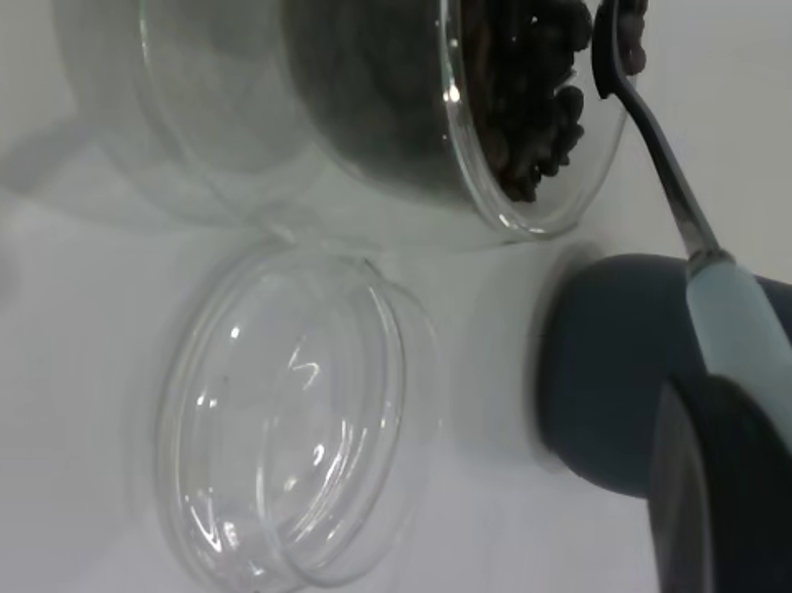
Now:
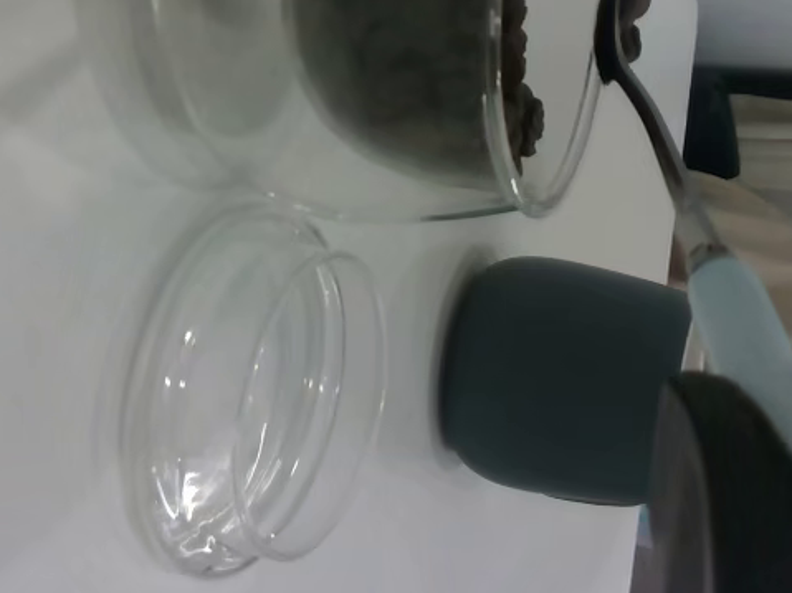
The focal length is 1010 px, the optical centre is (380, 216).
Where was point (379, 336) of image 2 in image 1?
[454, 347]
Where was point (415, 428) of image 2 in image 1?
[508, 437]
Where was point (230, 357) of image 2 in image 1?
[272, 385]
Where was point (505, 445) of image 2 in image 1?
[604, 453]
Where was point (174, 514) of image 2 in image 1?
[213, 542]
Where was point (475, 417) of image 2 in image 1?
[571, 424]
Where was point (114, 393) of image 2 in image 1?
[138, 431]
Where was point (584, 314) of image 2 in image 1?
[683, 315]
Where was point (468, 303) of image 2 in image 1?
[562, 305]
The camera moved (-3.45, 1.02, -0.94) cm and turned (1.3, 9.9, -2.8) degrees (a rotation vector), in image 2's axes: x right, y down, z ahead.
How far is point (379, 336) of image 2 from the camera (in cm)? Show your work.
Same point in image 1: (454, 347)
Lens distortion: small
Corrected for the turn = (454, 347) rotated by (-1.3, -9.9, 2.8) degrees = (272, 370)
Disparity in x = 272 − 379 = -107 px
Pixels from centre = 272 − 380 = -108 px
Depth = (focal length × move right − pixels from centre × move ahead) ÷ disparity = (1010 × (-3.45) − (-108) × (-0.94)) ÷ (-107) = (-3484.5 − 101.52) ÷ (-107) = -3586.02 ÷ (-107) = 33.5 cm
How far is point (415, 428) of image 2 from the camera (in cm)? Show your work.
Same point in image 1: (508, 437)
Lens distortion: small
Corrected for the turn = (508, 437) rotated by (-1.3, -9.9, 2.8) degrees = (322, 462)
Disparity in x = 322 − 415 = -93 px
Pixels from centre = 322 − 380 = -58 px
Depth = (focal length × move right − pixels from centre × move ahead) ÷ disparity = (1010 × (-3.45) − (-58) × (-0.94)) ÷ (-93) = (-3484.5 − 54.52) ÷ (-93) = -3539.02 ÷ (-93) = 38.1 cm
